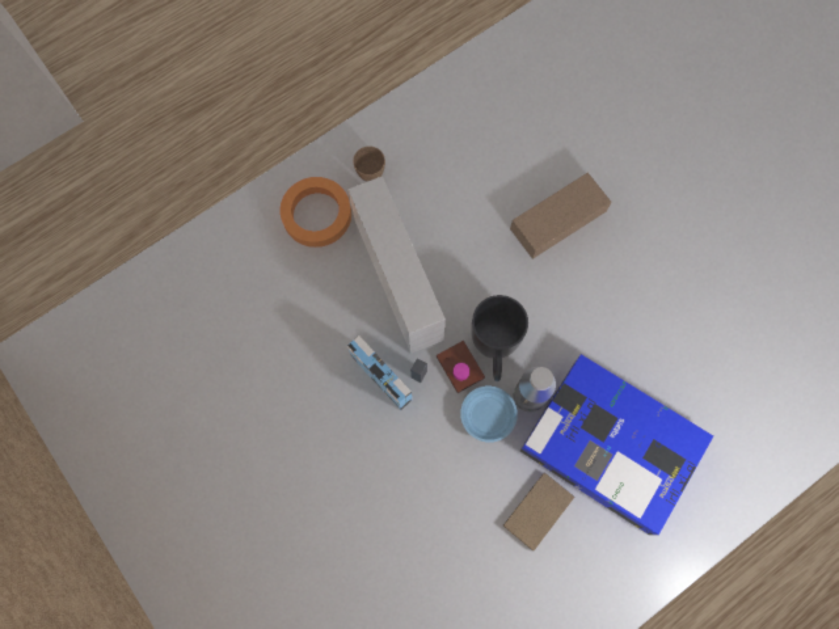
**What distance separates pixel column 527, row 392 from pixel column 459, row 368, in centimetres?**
About 13 cm

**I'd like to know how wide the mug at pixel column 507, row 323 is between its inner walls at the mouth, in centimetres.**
About 8 cm

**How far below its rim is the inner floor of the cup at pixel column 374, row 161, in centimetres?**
About 3 cm

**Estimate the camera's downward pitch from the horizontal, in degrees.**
About 74°

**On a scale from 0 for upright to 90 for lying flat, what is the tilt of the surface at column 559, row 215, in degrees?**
About 90°

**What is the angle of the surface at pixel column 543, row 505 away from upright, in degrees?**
About 90°

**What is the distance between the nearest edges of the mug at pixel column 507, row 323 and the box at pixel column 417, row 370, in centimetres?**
About 8 cm

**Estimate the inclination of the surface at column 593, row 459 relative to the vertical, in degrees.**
About 90°

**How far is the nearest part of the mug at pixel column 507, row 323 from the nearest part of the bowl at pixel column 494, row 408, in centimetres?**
About 1 cm

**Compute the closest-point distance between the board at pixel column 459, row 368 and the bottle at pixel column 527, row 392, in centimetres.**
About 5 cm

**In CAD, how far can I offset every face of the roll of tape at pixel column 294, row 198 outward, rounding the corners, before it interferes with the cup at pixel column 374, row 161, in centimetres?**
About 3 cm

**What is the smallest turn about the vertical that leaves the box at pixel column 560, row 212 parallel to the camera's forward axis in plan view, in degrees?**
About 58°

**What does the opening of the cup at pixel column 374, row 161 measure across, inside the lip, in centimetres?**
About 5 cm

